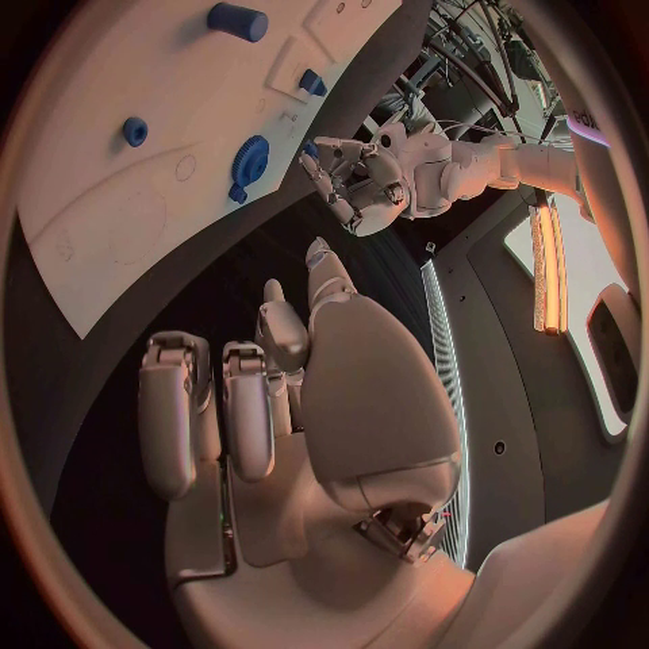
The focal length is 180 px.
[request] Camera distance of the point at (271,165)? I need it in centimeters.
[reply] about 26.3 cm
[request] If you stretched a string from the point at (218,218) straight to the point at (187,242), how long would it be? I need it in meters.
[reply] about 0.054 m
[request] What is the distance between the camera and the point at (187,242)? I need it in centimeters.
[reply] about 21.2 cm
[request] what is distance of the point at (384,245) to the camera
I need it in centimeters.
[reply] about 188.1 cm
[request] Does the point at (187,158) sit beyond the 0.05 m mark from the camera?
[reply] yes
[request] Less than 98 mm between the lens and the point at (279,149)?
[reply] no
